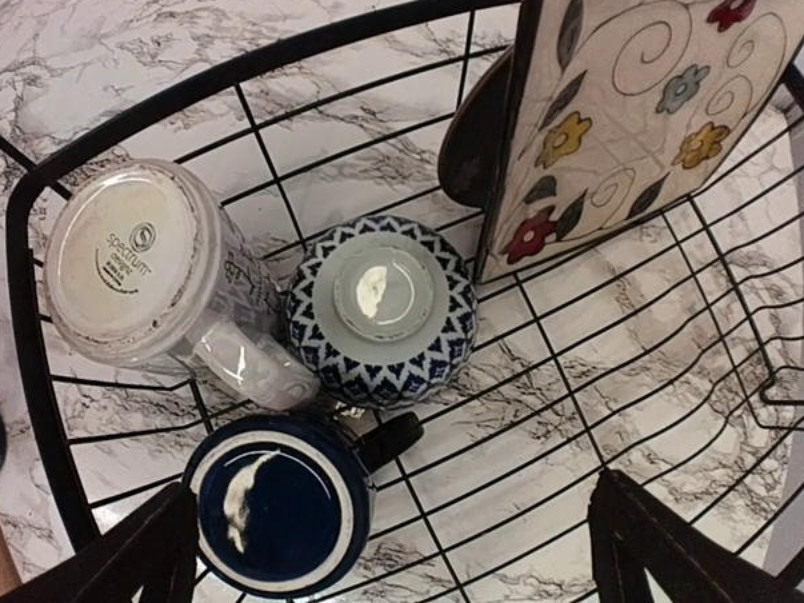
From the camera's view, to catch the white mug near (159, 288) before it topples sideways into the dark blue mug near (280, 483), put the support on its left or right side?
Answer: right
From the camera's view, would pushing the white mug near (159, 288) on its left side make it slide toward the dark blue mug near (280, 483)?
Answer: yes
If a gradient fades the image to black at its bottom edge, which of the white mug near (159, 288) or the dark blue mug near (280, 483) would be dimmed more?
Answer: the dark blue mug
